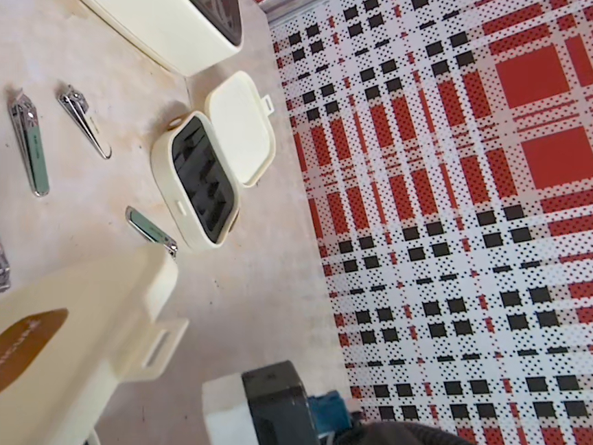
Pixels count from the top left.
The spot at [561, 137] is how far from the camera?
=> Roughly 769 mm.
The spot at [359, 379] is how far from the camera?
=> Roughly 851 mm.
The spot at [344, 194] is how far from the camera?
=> Roughly 857 mm.
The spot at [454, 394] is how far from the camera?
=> Roughly 812 mm.
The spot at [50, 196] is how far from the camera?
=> Roughly 256 mm.
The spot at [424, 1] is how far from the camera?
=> Roughly 820 mm.
